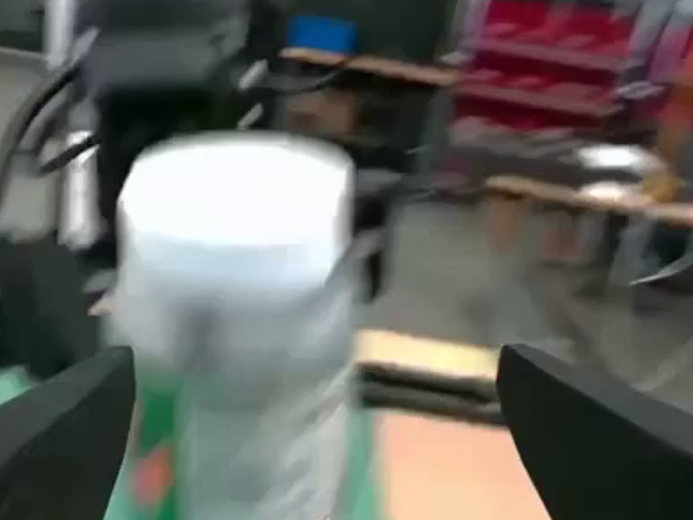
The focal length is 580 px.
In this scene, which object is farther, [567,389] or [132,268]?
[132,268]

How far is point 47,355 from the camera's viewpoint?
0.185 meters

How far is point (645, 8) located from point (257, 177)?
4646 mm

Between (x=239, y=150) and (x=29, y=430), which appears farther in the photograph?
(x=239, y=150)

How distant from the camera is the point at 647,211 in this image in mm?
2224

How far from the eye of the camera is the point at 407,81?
13.196 feet

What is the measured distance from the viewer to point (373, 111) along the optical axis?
13.311 ft

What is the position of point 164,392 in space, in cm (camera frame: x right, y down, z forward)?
(-3.8, 2.8, 11.6)

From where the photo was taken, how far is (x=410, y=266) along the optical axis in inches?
130.66

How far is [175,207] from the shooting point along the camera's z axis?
0.380ft

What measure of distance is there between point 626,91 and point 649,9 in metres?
0.537

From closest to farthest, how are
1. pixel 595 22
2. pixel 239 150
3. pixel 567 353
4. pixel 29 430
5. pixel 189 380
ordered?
pixel 29 430 < pixel 189 380 < pixel 239 150 < pixel 567 353 < pixel 595 22

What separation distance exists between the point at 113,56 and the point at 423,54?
161.80 inches

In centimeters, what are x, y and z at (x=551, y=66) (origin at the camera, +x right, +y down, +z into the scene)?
(134.3, -129.0, 409.8)

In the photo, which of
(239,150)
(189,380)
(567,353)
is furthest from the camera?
(567,353)

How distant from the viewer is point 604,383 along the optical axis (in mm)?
91

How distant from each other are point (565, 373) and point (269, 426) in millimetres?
59

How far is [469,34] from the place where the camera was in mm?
4046

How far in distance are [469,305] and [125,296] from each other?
116.51 inches

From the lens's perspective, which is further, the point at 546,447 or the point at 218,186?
the point at 218,186

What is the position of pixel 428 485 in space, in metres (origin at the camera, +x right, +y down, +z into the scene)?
(0.046, 0.131, 0.342)

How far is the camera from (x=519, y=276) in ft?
11.418

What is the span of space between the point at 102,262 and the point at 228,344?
0.122 meters
